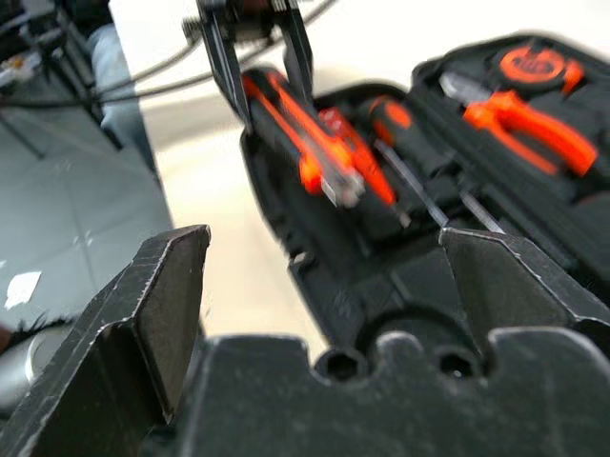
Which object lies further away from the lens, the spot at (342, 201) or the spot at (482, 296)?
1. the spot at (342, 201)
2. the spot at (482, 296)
1. the spot at (342, 201)
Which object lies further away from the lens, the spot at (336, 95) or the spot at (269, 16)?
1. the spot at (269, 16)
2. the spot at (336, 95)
2. the spot at (336, 95)
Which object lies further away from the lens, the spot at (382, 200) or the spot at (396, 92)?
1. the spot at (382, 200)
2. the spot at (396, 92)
2. the spot at (396, 92)
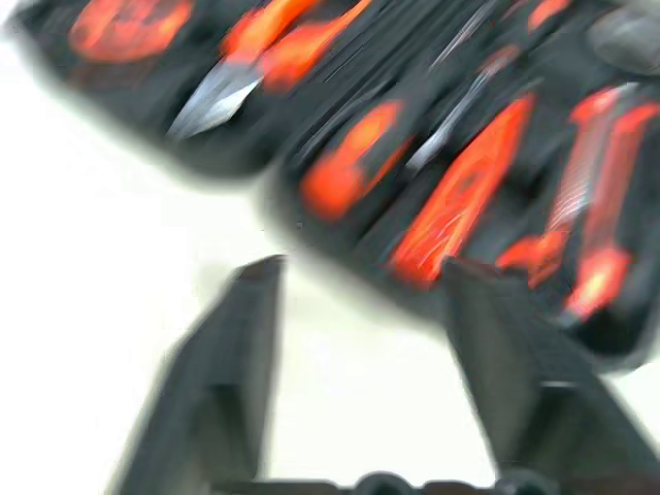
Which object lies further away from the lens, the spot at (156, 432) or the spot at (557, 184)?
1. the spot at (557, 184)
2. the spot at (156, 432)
1. the spot at (557, 184)
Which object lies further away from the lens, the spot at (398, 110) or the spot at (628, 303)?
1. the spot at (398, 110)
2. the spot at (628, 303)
1. the spot at (398, 110)
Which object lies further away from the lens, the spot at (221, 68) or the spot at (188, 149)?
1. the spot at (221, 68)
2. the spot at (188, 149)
1. the spot at (221, 68)
